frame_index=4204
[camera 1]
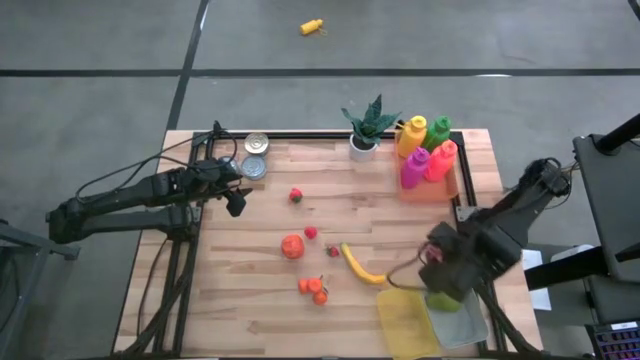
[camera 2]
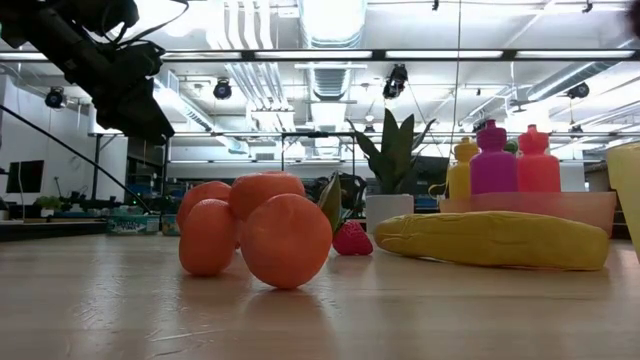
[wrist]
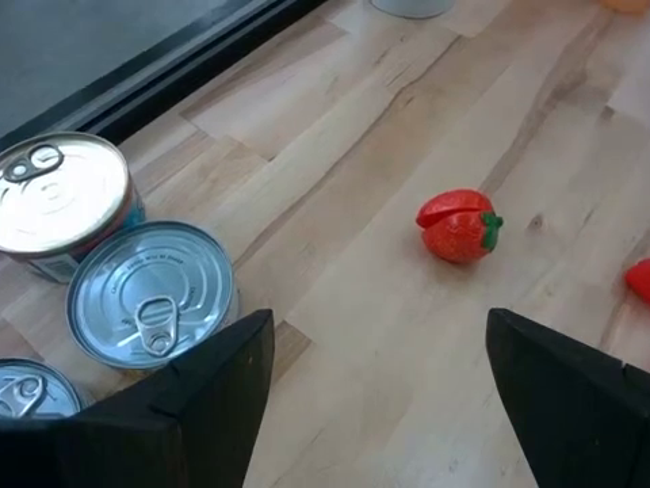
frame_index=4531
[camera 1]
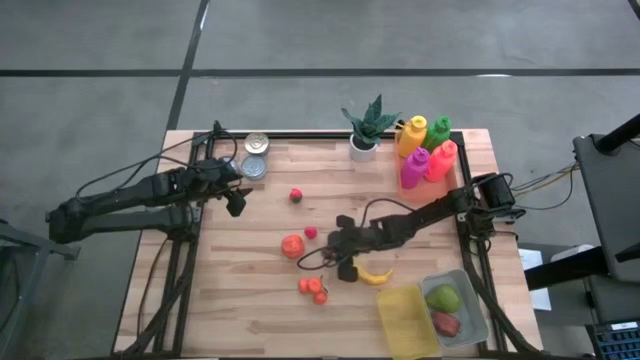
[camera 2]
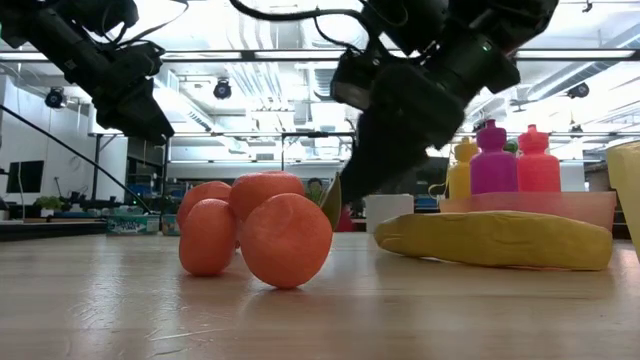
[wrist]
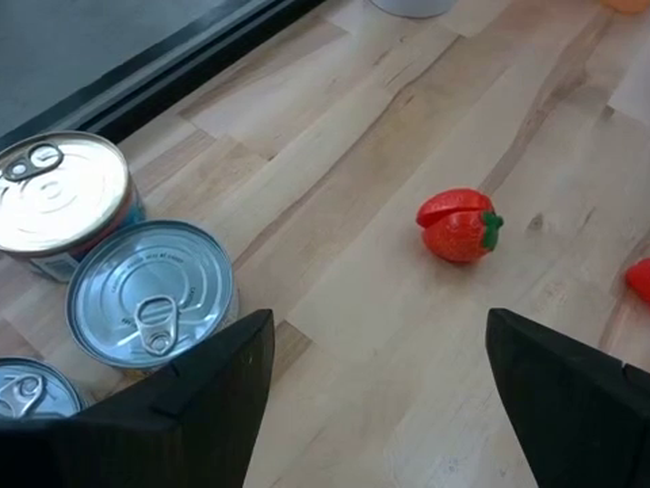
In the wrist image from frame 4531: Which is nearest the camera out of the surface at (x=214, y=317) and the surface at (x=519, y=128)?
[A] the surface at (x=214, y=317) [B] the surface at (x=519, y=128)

[A] the surface at (x=214, y=317)

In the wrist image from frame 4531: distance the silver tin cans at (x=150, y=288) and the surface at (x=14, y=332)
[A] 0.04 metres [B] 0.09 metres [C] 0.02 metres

[B] 0.09 metres

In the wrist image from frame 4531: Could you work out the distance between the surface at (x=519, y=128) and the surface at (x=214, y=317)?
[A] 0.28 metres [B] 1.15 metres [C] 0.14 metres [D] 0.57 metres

[A] 0.28 metres

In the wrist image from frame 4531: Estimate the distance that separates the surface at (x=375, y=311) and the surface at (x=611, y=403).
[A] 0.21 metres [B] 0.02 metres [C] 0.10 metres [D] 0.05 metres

[A] 0.21 metres

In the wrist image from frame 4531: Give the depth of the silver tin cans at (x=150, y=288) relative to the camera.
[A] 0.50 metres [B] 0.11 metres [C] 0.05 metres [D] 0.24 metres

[D] 0.24 metres

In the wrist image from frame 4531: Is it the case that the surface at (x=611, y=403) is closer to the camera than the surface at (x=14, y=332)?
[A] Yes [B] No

[A] Yes

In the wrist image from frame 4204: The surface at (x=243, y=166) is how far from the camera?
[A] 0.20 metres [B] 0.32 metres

[B] 0.32 metres

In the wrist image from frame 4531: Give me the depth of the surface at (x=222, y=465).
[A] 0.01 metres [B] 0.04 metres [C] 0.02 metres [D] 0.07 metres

[D] 0.07 metres

